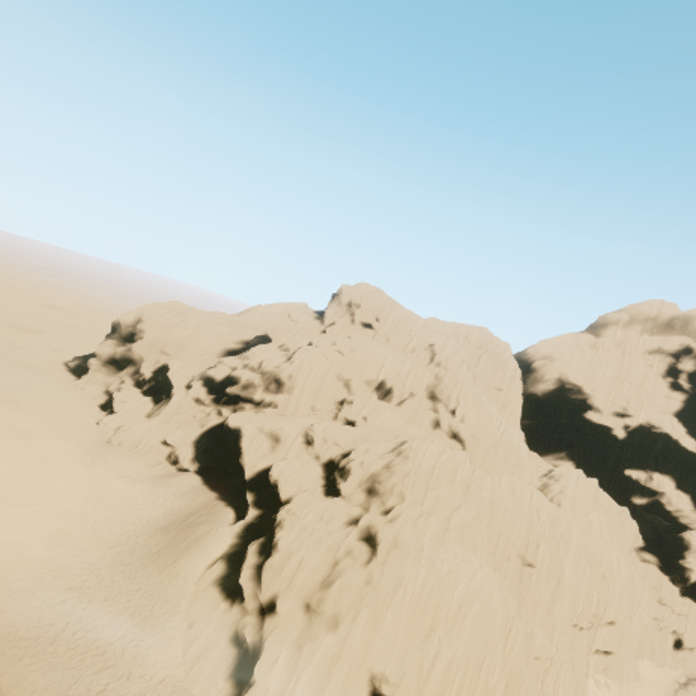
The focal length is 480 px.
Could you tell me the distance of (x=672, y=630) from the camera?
52.1 meters

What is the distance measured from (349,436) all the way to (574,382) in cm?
3962

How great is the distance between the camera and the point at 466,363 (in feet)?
204

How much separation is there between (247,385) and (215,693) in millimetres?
33396

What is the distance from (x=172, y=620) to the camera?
2674cm

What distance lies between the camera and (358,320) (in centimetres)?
6541

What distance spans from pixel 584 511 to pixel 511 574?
1994cm

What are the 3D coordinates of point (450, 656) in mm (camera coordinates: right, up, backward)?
(5267, -16118, -24592)

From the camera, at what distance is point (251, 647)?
2490cm

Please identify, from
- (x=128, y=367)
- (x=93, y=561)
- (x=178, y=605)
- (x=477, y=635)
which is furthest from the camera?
(x=128, y=367)

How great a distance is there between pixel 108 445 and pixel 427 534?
34791mm

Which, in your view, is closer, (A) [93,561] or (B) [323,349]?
(A) [93,561]

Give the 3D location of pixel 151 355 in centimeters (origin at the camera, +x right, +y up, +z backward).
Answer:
(-2782, -127, -6624)

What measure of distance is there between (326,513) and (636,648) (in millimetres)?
36708

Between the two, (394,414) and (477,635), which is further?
(394,414)

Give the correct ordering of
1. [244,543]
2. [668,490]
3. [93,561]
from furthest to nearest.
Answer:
1. [668,490]
2. [244,543]
3. [93,561]

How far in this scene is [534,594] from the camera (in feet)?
123

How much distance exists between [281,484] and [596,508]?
40.2 meters

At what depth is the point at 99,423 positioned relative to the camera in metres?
54.1

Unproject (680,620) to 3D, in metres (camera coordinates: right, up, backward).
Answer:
(36.06, -29.87, -53.07)

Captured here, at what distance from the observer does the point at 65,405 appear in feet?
183

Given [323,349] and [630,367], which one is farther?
[630,367]

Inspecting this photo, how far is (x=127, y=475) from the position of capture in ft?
139
